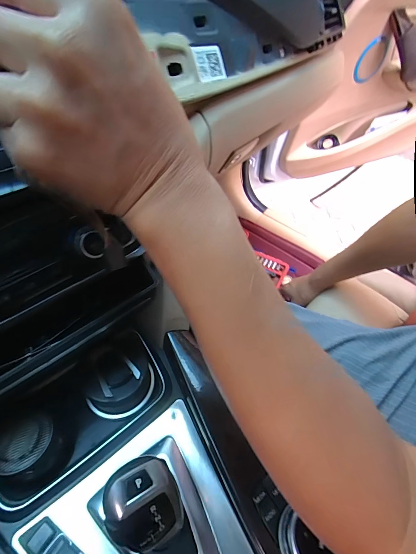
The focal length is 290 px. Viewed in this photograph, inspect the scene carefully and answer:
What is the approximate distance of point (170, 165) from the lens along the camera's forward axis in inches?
6.17

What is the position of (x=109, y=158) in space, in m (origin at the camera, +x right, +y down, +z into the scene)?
(-0.047, -0.057, 0.142)

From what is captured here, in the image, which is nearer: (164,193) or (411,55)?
(164,193)

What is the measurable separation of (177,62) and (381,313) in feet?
1.871

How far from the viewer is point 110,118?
0.133 meters

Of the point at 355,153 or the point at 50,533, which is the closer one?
the point at 50,533

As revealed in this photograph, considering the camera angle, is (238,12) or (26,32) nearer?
(26,32)

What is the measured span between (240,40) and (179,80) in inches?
4.49

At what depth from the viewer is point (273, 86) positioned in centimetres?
39.8

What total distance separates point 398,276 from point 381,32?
742 mm

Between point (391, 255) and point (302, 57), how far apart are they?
0.350 metres

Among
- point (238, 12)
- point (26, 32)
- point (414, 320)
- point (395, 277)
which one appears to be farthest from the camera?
point (395, 277)

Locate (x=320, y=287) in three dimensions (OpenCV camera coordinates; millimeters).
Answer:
(232, 22, 607)

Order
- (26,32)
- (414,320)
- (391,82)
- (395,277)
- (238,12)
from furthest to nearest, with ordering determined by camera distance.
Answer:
(391,82) > (395,277) > (414,320) > (238,12) > (26,32)

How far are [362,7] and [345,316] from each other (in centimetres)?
79.1

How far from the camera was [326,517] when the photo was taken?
162 mm

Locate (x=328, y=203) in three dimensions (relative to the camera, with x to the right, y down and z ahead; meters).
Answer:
(0.709, -0.432, 1.739)

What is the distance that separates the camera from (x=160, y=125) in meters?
0.148

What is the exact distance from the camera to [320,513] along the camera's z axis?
16.4cm

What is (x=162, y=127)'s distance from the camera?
0.489 ft

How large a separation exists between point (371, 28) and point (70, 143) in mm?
1068

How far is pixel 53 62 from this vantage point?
0.117 m

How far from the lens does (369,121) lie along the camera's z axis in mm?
1114
